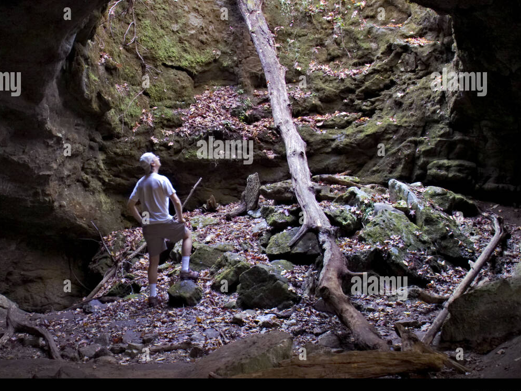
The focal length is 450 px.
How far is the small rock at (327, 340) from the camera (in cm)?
494.5
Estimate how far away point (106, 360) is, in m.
4.852
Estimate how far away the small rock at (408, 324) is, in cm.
529.7
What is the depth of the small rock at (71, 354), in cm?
516.0
